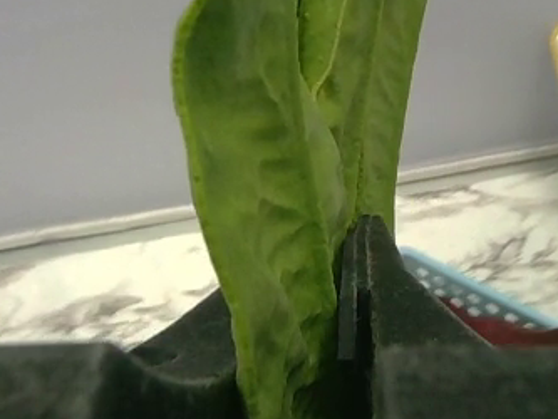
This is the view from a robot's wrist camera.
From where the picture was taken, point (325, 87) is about 0.119 m away.
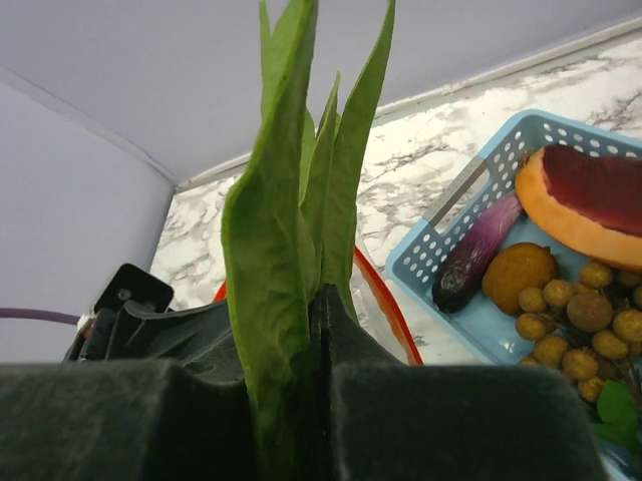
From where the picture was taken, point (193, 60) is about 0.576 m away.
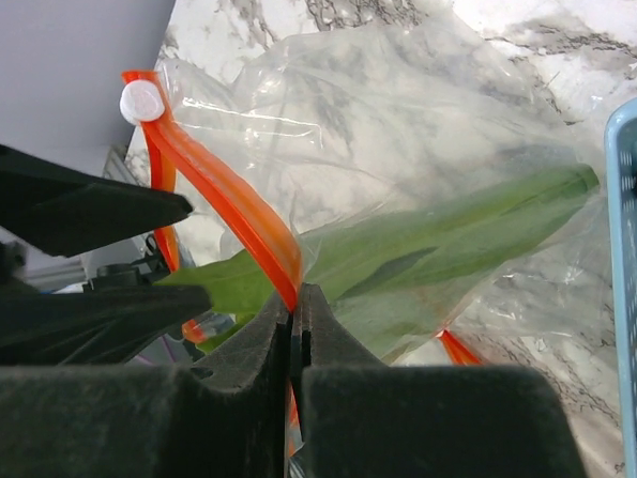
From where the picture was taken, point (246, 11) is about 0.492 m away.
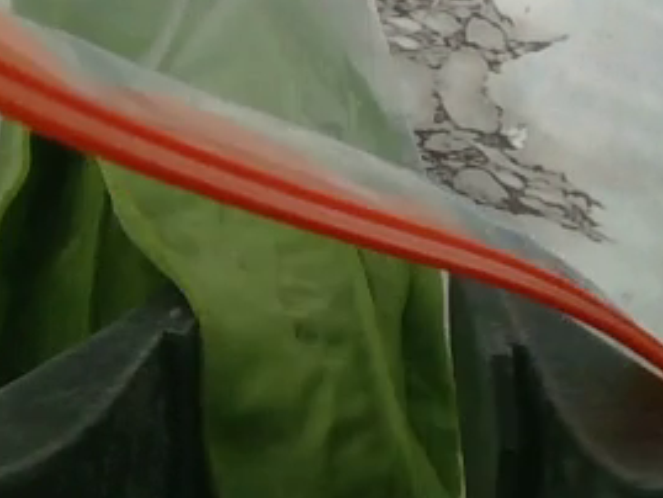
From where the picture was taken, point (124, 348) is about 0.101 m away.
